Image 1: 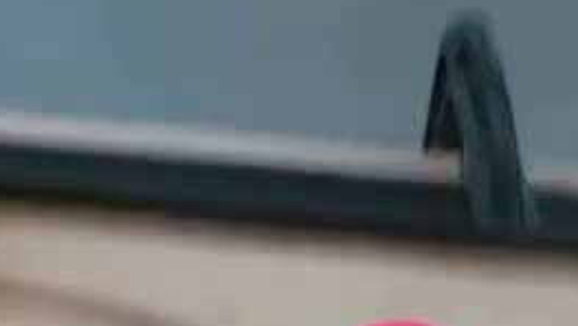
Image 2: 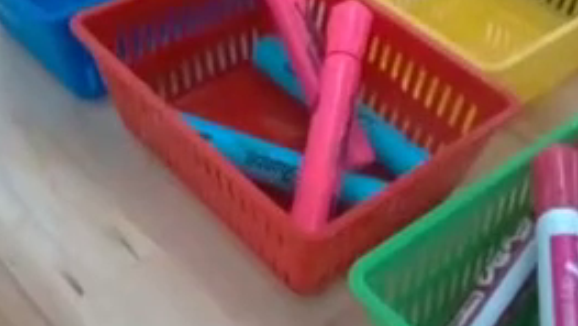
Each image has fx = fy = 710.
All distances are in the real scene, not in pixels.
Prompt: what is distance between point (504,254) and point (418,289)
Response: 3 cm

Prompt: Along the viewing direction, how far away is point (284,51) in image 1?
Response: 160 cm

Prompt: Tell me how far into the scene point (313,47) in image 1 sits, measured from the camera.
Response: 160 cm

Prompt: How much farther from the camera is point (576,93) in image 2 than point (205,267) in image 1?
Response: 11 cm

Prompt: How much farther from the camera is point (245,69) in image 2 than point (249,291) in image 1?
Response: 11 cm

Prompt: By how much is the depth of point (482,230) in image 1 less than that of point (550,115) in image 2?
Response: 11 cm

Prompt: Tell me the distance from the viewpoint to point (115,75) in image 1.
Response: 157 cm

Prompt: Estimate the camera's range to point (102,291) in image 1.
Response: 26 cm

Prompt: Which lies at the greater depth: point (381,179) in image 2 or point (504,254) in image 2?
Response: Point (381,179) in image 2

